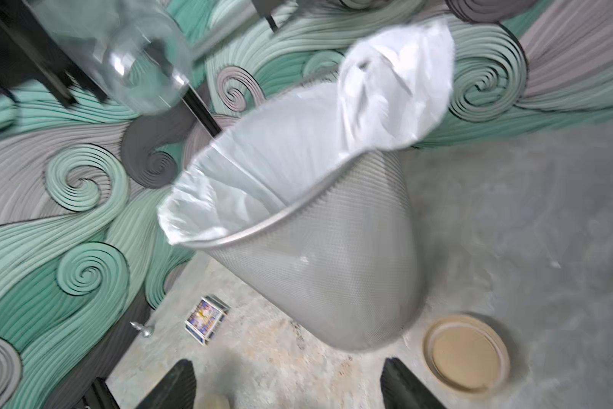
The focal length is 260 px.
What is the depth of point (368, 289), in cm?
26.7
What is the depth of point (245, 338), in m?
0.488
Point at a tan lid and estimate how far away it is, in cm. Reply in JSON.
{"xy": [466, 353], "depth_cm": 30.4}
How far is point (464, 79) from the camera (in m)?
0.455
